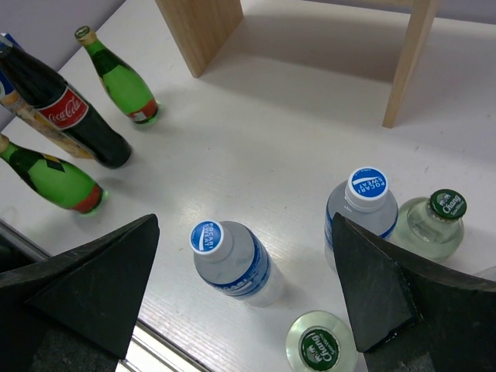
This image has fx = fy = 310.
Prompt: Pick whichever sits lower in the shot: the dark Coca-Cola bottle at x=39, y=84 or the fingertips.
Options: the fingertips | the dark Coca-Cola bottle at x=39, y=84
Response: the fingertips

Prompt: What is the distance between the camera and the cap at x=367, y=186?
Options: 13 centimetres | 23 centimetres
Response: 23 centimetres

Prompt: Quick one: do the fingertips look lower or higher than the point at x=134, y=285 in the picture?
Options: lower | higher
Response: higher

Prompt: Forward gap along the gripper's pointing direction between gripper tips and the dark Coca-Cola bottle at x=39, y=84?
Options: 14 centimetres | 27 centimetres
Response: 27 centimetres

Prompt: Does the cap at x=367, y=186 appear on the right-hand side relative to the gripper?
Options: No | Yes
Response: Yes

